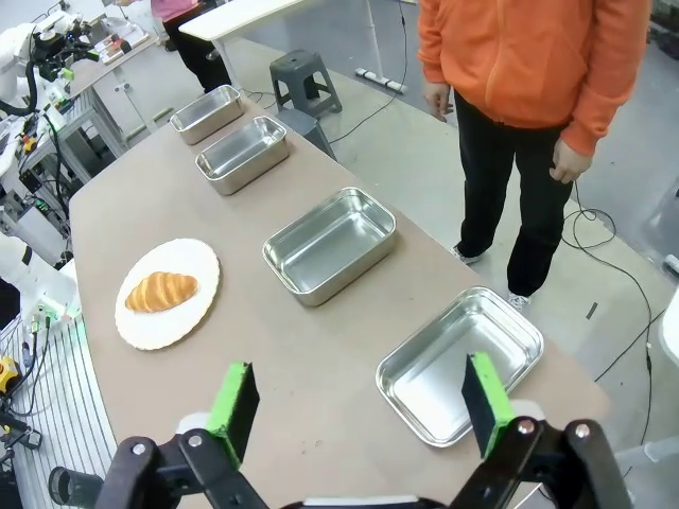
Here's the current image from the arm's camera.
| extra depth of point (361,136) over point (526,69) | 5 ft |
| nearest pick (point (110,409), point (398,89)) | point (110,409) |
| point (483,231) camera range | 4 ft |
